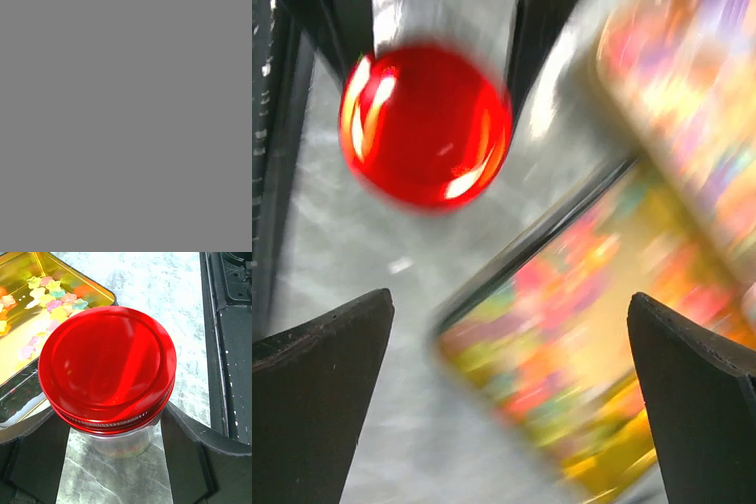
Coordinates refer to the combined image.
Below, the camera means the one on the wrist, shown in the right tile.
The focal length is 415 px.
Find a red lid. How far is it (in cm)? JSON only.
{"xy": [424, 121], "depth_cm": 15.0}
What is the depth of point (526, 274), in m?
0.28
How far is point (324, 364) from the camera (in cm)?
10.0
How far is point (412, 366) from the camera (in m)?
0.29
